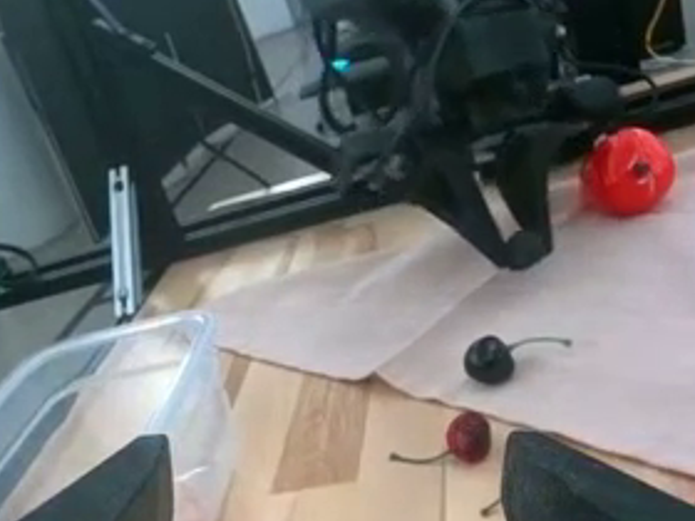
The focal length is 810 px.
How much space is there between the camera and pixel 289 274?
66.7 cm

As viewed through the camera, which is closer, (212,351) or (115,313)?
(212,351)

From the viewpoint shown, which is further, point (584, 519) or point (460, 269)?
point (460, 269)

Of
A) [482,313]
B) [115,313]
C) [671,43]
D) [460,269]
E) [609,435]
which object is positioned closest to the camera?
[609,435]

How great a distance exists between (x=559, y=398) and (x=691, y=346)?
0.070 metres

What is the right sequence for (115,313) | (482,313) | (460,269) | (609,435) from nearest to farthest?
(609,435) → (482,313) → (460,269) → (115,313)

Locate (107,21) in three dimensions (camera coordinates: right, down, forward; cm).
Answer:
(-22.1, -21.9, 74.1)

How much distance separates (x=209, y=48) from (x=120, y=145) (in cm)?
408.2

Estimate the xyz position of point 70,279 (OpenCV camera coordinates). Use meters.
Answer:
(-0.296, 0.020, 0.838)

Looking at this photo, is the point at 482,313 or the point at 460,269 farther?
the point at 460,269

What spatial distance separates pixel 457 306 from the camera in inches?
20.58

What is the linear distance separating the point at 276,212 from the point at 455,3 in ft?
1.137

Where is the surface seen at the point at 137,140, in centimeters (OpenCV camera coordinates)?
(-20.4, -11.6, 77.5)

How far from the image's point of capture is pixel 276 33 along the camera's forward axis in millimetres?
4805

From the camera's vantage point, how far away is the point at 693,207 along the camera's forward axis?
0.555 meters

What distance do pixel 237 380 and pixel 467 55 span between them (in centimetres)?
24.4

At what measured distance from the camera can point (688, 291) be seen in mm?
461

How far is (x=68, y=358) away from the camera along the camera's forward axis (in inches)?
17.11

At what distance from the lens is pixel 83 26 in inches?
28.69

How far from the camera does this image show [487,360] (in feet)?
1.414

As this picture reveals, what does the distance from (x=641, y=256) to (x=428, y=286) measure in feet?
0.442

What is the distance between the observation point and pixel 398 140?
1.577 ft

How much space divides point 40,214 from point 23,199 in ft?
0.385
